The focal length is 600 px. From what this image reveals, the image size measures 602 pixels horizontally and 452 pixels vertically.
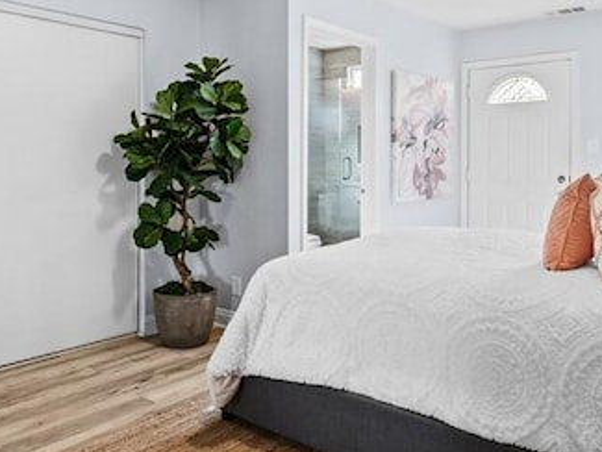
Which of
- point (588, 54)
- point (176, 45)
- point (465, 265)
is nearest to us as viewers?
point (465, 265)

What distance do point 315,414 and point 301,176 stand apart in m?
1.85

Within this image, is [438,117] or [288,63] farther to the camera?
[438,117]

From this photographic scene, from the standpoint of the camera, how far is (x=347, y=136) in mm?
5648

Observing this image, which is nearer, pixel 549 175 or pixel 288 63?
pixel 288 63

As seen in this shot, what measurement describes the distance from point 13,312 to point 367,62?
2.98 meters

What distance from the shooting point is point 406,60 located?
193 inches

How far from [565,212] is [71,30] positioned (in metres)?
2.85

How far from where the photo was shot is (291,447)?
2.40m

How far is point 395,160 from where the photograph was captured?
4.81m

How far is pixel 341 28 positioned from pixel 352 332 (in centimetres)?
263

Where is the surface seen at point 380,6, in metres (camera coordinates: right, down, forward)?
(0.61, -1.70, 4.53)

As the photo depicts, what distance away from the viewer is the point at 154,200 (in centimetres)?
397

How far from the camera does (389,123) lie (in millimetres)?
4764

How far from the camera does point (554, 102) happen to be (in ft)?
17.0

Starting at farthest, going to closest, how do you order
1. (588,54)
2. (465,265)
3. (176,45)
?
(588,54) > (176,45) > (465,265)

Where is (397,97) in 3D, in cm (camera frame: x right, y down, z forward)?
(77, -104, 476)

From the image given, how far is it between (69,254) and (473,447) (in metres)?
2.59

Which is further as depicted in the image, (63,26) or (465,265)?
(63,26)

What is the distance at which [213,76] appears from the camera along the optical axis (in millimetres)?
3639

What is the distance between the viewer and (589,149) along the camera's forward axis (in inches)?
199

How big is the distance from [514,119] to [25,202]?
13.5 ft

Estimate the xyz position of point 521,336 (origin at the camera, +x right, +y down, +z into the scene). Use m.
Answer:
(0.64, 0.31, 1.78)
